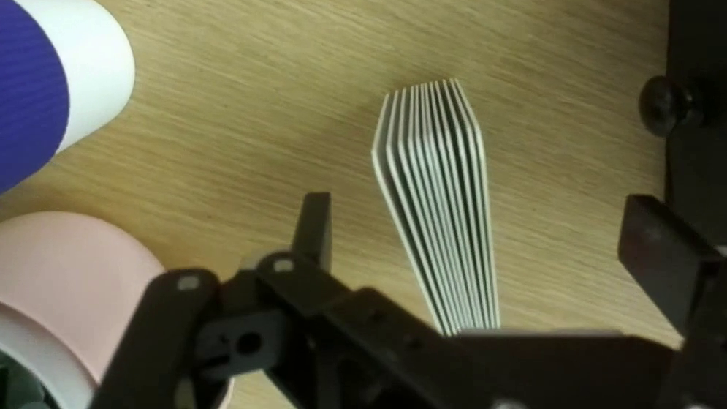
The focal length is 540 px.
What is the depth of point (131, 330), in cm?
9.4
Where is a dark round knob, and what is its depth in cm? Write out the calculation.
Location: (670, 107)
Opposite edges: (656, 76), (676, 125)
Size in the image = sqrt((676 - 656)**2 + (125 - 76)**2) = 53 px
True size ~ 2.0 cm
Depth = focal length * true size / size in the image = 540 * 2.0 / 53 = 20.4 cm
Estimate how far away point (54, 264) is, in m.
0.225
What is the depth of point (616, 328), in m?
0.278
